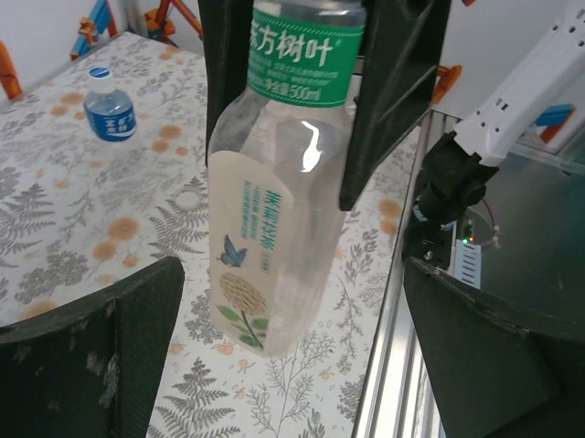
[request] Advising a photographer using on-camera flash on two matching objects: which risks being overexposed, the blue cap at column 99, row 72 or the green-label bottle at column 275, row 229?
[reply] The green-label bottle
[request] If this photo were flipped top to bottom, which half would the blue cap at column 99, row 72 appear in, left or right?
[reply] Left
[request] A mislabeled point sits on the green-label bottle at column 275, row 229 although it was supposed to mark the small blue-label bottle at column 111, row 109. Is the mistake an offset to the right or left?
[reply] Right
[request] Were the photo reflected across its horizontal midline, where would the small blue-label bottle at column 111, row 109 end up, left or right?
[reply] Left
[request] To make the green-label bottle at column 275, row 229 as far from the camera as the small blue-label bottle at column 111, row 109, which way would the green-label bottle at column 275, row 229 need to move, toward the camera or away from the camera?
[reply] Away from the camera
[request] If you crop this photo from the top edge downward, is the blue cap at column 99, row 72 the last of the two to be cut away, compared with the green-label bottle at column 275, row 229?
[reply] No
